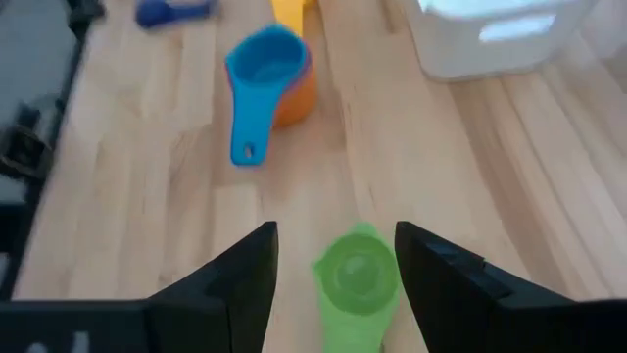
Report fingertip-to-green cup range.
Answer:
Estimated at 14.0 cm.
